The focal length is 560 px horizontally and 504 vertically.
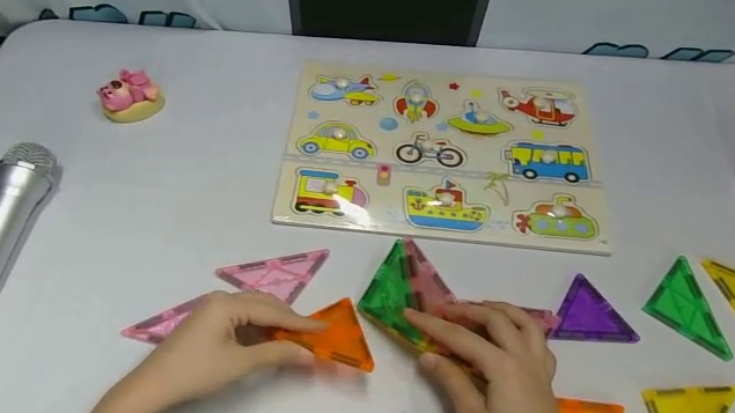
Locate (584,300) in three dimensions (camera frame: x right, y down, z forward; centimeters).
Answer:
(17.5, 8.5, 47.5)

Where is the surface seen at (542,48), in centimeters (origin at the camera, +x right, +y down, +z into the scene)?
(19.6, -20.0, 65.6)

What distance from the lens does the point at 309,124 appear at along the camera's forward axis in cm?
55.5

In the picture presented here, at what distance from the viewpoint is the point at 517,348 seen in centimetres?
37.8

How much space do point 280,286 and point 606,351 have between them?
25.9cm

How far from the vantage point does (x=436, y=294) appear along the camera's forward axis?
1.463 ft

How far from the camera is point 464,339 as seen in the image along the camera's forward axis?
0.375 m

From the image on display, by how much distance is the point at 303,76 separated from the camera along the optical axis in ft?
1.973

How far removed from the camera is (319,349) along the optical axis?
1.258 ft

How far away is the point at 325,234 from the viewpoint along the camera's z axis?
0.508 meters

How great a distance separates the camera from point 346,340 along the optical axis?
394mm

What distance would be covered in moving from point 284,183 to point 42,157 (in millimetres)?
216

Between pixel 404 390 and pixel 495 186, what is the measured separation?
0.223 meters

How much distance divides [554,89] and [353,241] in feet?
0.949

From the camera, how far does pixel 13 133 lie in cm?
53.2

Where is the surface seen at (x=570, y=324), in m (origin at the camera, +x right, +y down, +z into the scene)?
(0.159, 0.104, 0.460)
